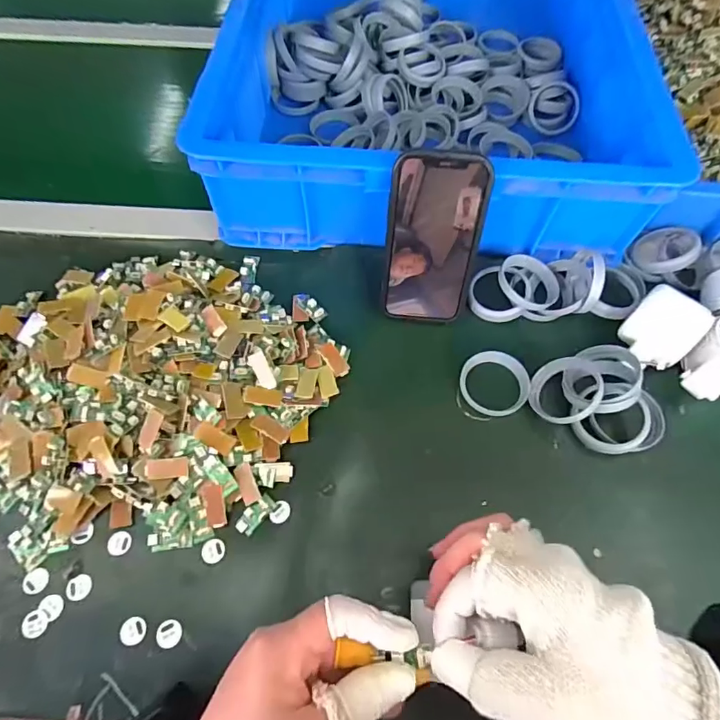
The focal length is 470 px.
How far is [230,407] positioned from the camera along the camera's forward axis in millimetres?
382

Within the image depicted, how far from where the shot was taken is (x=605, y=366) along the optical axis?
1.337 feet

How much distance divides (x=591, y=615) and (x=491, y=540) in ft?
0.195

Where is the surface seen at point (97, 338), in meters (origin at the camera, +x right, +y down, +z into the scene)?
(-0.226, -0.018, 0.406)

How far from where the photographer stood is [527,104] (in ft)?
1.885

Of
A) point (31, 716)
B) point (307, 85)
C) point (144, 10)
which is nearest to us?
point (31, 716)

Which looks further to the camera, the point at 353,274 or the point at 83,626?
the point at 353,274

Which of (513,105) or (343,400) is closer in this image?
(343,400)

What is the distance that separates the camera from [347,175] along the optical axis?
0.395 metres

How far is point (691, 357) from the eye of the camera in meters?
0.401

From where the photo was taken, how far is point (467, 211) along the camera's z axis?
38.0cm

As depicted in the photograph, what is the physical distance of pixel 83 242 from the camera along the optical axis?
0.505 m

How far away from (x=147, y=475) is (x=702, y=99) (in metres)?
0.720

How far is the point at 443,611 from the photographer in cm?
25.7

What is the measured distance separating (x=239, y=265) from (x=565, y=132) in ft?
1.386

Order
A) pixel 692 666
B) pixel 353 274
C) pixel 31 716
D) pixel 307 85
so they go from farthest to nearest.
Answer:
1. pixel 307 85
2. pixel 353 274
3. pixel 31 716
4. pixel 692 666

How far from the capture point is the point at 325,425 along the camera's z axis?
396 millimetres

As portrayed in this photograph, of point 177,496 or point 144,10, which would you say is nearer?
point 177,496

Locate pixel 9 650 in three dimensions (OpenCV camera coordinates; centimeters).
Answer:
(-23.9, 19.7, 32.1)

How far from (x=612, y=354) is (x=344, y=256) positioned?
10.43 inches

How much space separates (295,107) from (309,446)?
17.84 inches

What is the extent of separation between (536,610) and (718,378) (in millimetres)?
279

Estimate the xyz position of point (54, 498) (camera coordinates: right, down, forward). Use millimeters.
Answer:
(-235, 106, 363)
